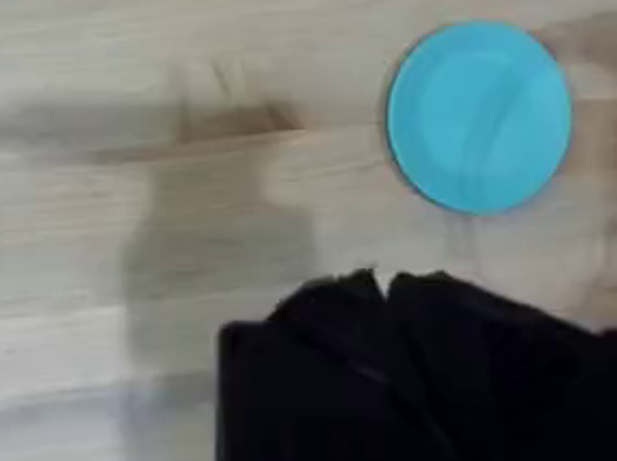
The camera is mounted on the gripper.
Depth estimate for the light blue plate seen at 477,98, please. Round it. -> 48 centimetres
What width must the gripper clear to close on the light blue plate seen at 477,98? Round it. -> 11 centimetres
